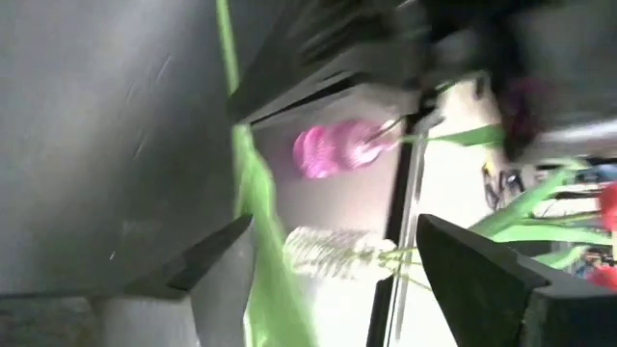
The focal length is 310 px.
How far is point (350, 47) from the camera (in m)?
0.110
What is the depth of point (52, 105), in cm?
25.2
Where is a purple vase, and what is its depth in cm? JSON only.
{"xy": [335, 148], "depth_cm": 36.0}
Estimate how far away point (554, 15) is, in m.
0.100
